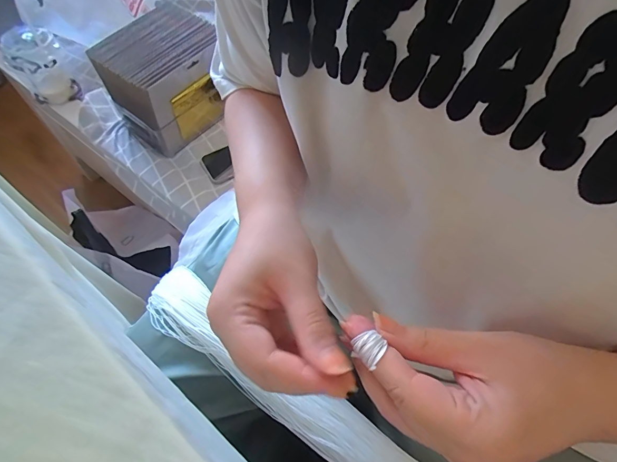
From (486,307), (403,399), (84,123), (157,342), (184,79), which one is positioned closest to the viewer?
(403,399)

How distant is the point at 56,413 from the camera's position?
5.70 inches

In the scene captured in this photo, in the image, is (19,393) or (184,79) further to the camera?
(184,79)

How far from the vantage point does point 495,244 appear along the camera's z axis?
0.23 metres

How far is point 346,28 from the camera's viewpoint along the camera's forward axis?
0.20m

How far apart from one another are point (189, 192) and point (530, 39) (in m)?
0.56

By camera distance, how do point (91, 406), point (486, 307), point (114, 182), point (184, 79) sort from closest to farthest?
point (91, 406)
point (486, 307)
point (184, 79)
point (114, 182)

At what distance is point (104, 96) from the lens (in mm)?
748

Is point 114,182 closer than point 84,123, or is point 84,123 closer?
point 84,123

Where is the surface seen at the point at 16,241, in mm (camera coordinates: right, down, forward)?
(-162, 6, 194)

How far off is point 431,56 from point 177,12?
0.63 metres

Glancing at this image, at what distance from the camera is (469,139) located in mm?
212

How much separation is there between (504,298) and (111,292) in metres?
0.58

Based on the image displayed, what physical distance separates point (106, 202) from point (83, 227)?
0.58 metres

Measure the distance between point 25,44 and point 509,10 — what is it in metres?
0.87

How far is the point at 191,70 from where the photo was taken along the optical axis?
0.61m

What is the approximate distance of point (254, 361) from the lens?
0.18 metres

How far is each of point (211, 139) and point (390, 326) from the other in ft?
2.04

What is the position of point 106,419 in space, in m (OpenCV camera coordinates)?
(-0.082, 0.077, 0.144)

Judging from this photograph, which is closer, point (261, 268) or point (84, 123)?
point (261, 268)

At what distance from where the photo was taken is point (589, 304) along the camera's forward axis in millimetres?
215

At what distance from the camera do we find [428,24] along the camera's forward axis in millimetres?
195

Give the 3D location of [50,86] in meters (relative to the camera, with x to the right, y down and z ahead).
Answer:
(-0.537, -0.302, 0.735)
